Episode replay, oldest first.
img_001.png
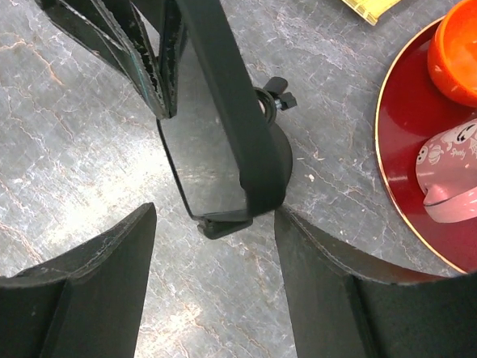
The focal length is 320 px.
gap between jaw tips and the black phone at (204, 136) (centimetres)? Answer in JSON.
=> {"result_cm": 4.5}
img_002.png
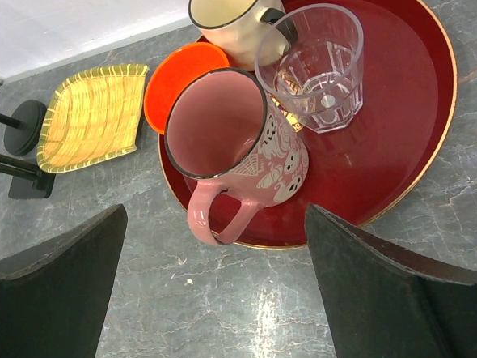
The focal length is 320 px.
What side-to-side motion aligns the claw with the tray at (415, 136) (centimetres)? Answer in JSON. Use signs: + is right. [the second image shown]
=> {"right_cm": 17.0}
